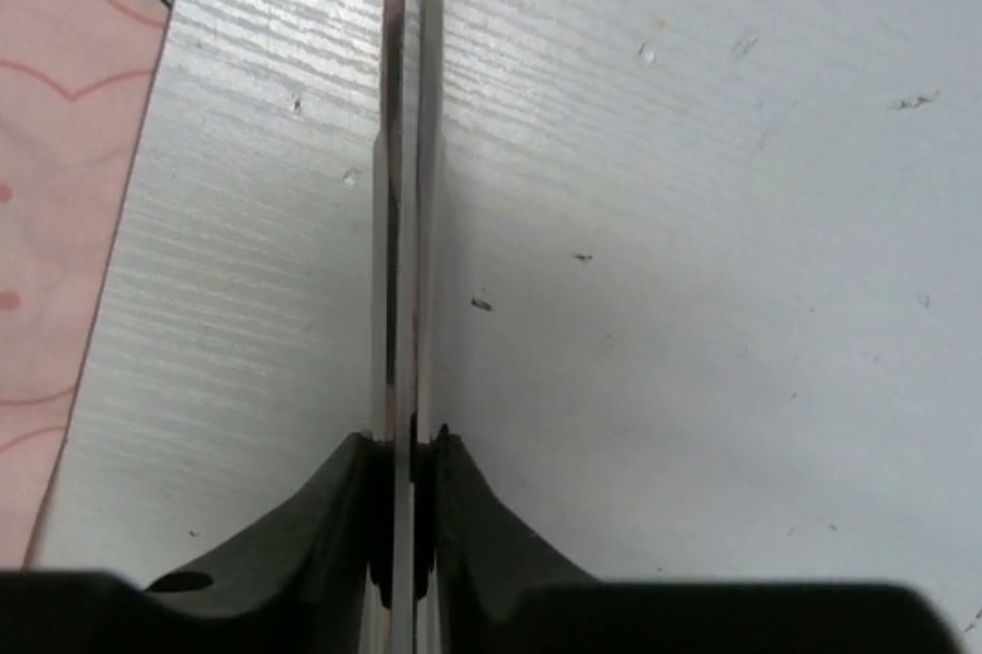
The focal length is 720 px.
How far apart sideways are the gripper tips and the pink placemat at (4, 39), and in what direction?
Answer: Should be 7.0 cm left.
Project the fingertip-to-pink placemat at (4, 39) vector onto the approach axis: how long is it?
Answer: That'd be 4.3 cm.
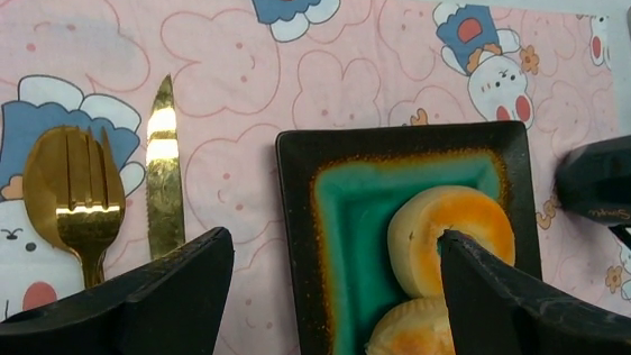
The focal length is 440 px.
How far apart sideways are the gripper tips and the black-and-teal square plate at (345, 180), and in what direction?
Answer: Should be 0.1 cm right.
Project the fingertip-to-pink placemat at (265, 58) vector onto the approach axis: how long is it?
Answer: That'd be 15.9 cm.
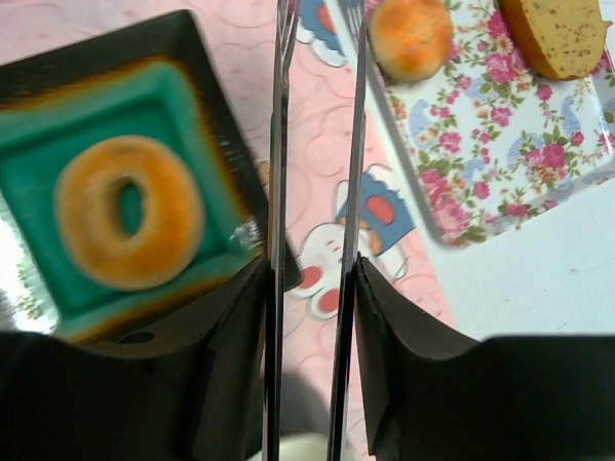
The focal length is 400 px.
How far apart sideways are the gripper tips and the black-and-teal square plate at (142, 78), and in what direction?
Answer: Should be 12.3 cm left.
Project the fingertip-to-small bun at (412, 29) vector onto the approach axis: how long is it?
Answer: That'd be 20.9 cm.
